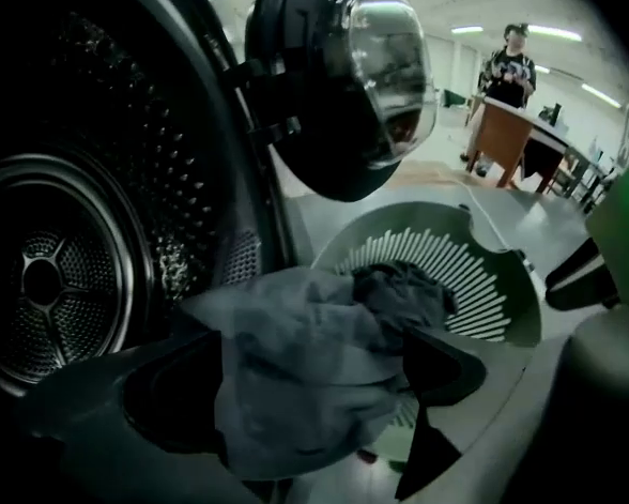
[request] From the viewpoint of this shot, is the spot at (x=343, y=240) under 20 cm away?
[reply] No.
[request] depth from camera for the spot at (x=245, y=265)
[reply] Roughly 17.3 cm.
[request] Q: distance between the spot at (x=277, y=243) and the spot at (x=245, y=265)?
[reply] Roughly 5.6 cm.
